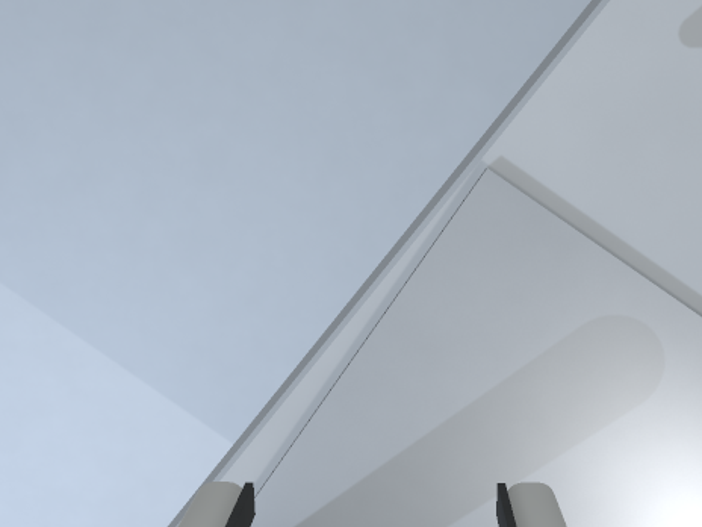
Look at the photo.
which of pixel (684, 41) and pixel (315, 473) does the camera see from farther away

pixel (315, 473)

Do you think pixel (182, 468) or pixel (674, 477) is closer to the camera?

pixel (674, 477)

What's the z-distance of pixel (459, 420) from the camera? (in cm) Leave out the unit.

23.6

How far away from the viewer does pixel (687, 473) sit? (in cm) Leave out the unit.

23.3

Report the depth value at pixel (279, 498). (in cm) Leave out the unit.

25.1

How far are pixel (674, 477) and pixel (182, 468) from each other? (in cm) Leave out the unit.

107.7

